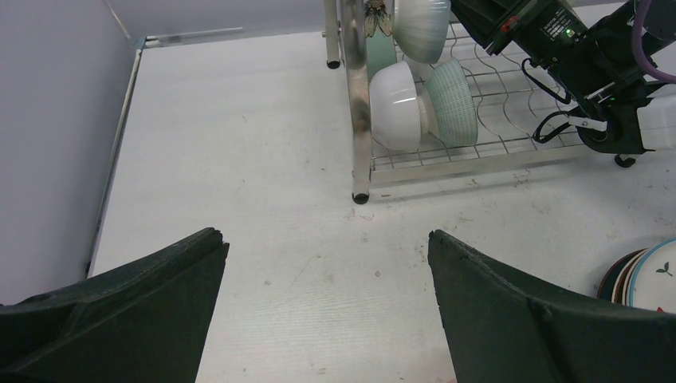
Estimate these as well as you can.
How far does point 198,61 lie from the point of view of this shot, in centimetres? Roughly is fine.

The depth is 61 centimetres.

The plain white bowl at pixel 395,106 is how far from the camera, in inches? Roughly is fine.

Depth: 15 inches.

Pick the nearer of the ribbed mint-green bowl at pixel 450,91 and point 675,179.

The ribbed mint-green bowl at pixel 450,91 is closest.

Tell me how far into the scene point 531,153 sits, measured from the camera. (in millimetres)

Estimated at 434 millimetres.

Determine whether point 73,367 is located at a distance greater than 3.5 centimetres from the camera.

yes

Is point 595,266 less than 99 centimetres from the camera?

yes

